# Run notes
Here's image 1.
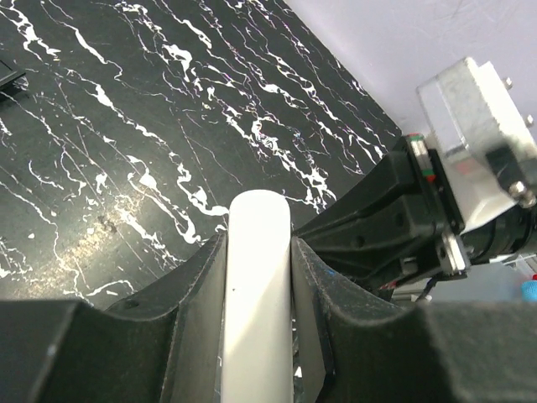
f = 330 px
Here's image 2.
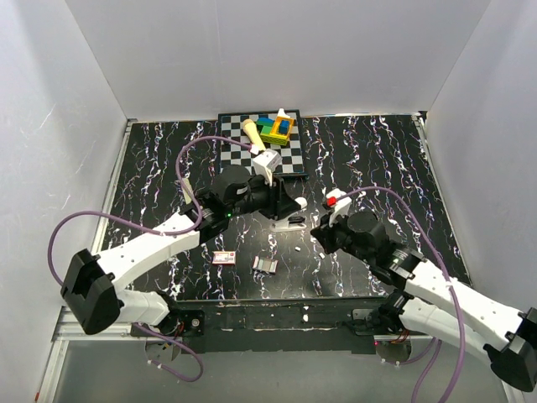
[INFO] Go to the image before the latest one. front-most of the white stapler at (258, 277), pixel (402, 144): The white stapler at (258, 277).
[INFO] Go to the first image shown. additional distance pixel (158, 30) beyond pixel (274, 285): 30.2 cm.
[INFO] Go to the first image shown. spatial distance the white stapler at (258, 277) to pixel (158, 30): 42.2 cm.
